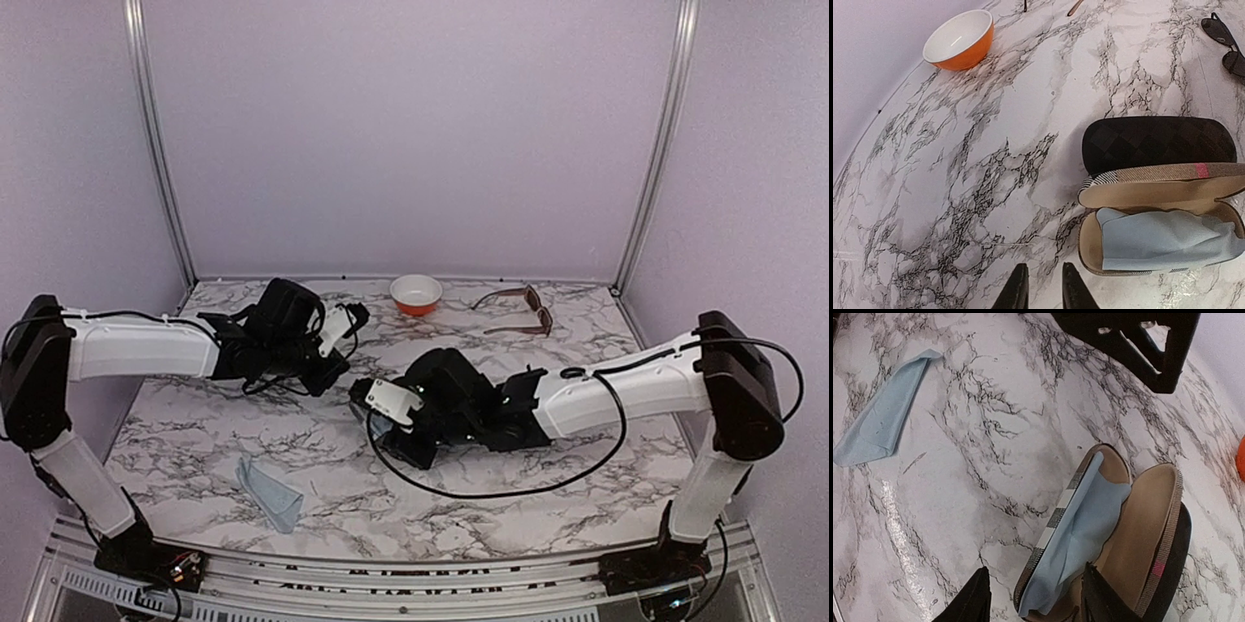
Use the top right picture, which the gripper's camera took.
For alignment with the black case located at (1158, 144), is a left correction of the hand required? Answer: No.
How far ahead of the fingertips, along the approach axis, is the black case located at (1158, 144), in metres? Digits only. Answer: 0.095
